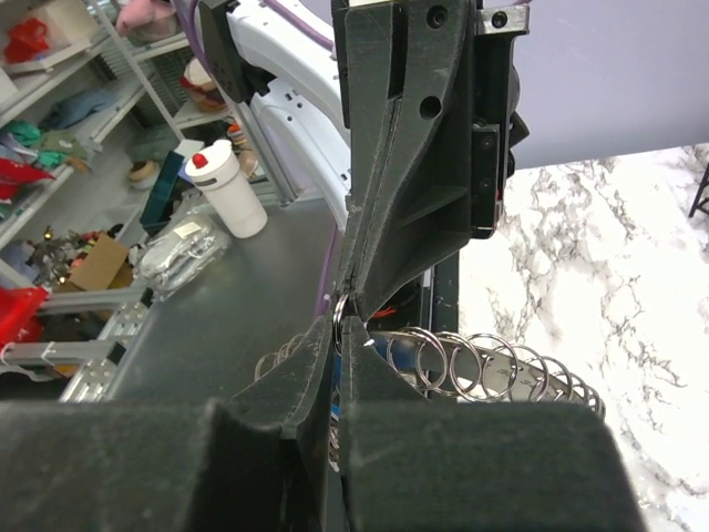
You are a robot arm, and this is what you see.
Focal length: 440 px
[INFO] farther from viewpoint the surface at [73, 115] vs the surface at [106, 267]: the surface at [73, 115]
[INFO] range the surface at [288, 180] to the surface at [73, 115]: 2.09m
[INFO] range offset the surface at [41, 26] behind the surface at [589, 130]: 1.31m
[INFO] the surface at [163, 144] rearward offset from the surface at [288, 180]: 1.80m
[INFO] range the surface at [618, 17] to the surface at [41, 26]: 2.44m
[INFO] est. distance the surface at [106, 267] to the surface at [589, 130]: 1.91m
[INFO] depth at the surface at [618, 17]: 0.57m
